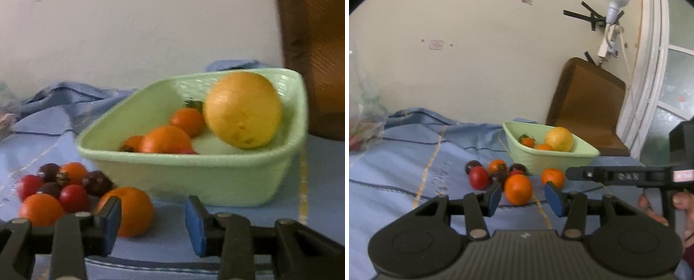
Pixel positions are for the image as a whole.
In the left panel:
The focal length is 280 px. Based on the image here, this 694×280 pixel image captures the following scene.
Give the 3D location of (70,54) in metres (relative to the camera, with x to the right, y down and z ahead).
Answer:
(-0.171, -0.143, 0.441)

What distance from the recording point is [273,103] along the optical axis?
22.2 cm

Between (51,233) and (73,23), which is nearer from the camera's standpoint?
(51,233)

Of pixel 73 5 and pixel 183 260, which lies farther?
pixel 73 5

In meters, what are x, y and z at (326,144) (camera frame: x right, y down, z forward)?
(0.139, 0.004, 0.229)

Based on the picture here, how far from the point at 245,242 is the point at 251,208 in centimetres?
11.7

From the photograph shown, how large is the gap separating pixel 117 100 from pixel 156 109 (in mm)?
120

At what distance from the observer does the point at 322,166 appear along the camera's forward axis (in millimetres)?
206

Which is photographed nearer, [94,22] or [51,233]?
[51,233]

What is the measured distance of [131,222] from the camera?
18.2cm

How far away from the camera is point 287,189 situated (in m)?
0.20

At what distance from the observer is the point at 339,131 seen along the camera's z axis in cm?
23.5

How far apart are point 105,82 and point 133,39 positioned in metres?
0.09

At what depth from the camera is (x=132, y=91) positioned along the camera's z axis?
1.444ft

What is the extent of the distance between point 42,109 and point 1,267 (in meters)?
0.48

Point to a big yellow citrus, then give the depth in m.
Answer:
[242, 109], 0.223 m

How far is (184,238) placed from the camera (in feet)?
0.60

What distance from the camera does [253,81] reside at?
0.23 m
